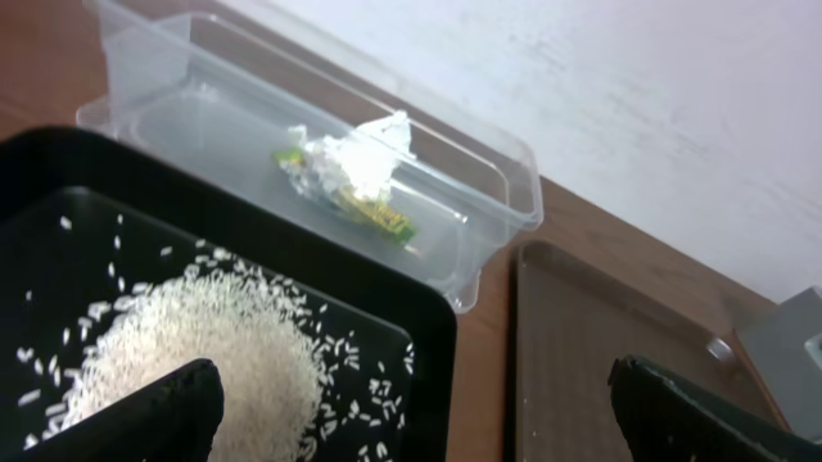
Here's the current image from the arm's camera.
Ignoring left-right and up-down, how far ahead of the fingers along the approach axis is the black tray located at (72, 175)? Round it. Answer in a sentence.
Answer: Counting only the direction the gripper points, the black tray located at (72, 175) is ahead of the jaw tips by 17 centimeters.
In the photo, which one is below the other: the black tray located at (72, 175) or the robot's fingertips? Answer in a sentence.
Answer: The robot's fingertips appear below the black tray located at (72, 175) in the photo.
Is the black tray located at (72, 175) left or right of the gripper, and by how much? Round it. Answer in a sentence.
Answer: The left-right offset of the black tray located at (72, 175) with respect to the end effector is 21 centimeters to the left.
